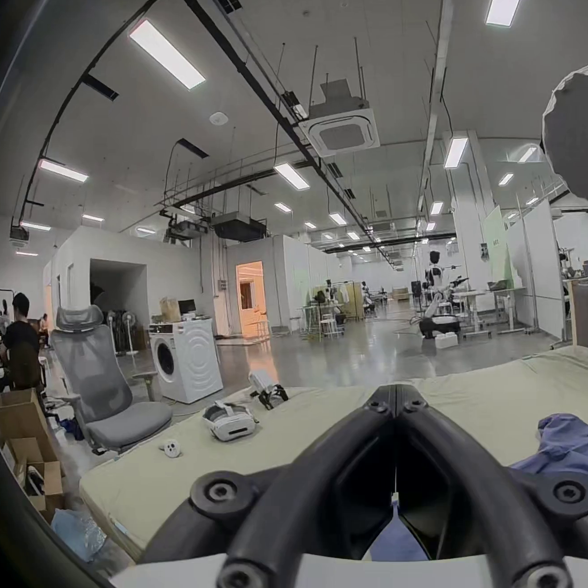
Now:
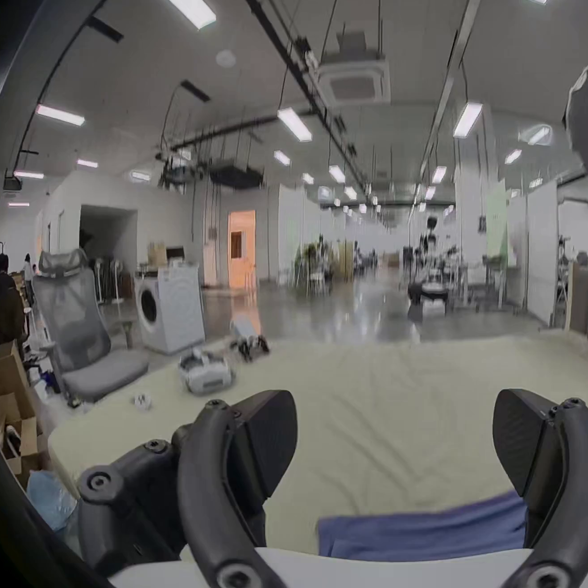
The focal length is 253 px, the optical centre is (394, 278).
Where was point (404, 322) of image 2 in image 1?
[419, 356]
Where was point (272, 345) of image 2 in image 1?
[290, 392]
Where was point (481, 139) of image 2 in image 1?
[472, 168]
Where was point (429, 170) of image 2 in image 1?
[427, 204]
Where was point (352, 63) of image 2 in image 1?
[338, 114]
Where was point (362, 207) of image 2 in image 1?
[365, 247]
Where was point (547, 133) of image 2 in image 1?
[534, 151]
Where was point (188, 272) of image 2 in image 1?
[202, 325]
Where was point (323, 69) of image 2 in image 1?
[312, 122]
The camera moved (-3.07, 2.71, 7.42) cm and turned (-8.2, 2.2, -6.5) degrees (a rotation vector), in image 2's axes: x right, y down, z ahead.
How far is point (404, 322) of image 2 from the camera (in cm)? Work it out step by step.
In image 1: (419, 356)
Lens distortion: small
Without the rotation = (419, 356) rotated by (8.2, -2.2, 6.5) degrees = (402, 319)
Disparity in y = 319 - 322 = -3 px, too small to triangulate
Depth by eye ≈ 342.0 cm
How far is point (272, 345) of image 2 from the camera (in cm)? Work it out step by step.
In image 1: (290, 392)
Lens distortion: too large to triangulate
Depth by eye ≈ 114.7 cm
